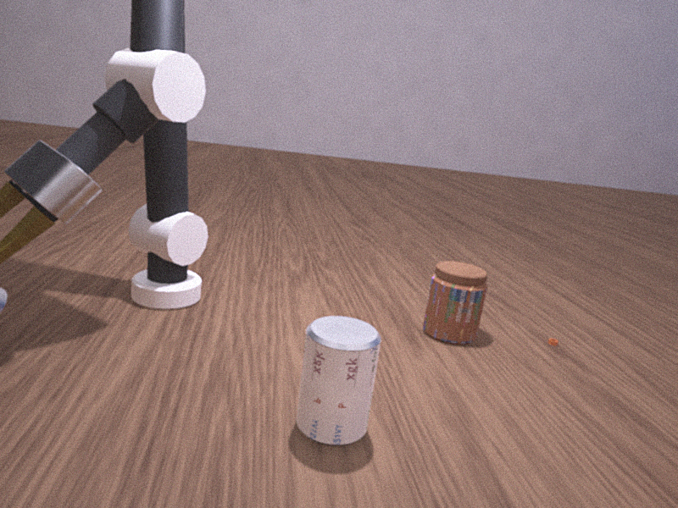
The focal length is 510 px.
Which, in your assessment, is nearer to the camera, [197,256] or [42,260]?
[197,256]

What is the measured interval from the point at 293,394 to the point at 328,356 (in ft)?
0.435

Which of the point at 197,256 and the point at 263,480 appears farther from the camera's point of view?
the point at 197,256

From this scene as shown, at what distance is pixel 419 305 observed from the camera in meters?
0.913

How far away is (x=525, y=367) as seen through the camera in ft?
2.361

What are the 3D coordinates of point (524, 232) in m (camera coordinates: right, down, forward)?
(0.628, -0.073, 1.724)

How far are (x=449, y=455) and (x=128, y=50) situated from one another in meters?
0.582

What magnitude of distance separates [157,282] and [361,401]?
41.6 centimetres

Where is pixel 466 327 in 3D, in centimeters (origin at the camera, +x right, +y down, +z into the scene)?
(18.9, 10.9, 75.3)

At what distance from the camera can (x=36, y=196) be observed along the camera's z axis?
1.698 feet

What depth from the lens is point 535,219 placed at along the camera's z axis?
201.8 cm

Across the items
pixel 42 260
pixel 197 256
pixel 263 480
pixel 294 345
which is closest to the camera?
pixel 263 480

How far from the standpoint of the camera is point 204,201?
1575mm

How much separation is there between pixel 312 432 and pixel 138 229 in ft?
1.401

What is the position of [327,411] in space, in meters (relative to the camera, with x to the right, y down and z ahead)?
(-0.011, 0.150, 0.485)

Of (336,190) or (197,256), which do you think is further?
(336,190)

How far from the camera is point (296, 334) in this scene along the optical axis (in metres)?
0.732

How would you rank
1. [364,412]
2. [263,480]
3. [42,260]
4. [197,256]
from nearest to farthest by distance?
[263,480] < [364,412] < [197,256] < [42,260]

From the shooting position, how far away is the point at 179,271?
77.2 cm

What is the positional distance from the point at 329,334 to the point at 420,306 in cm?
45.3

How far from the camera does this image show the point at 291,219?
1.470 meters

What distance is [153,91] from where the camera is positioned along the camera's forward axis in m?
0.563

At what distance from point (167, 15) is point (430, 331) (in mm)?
556
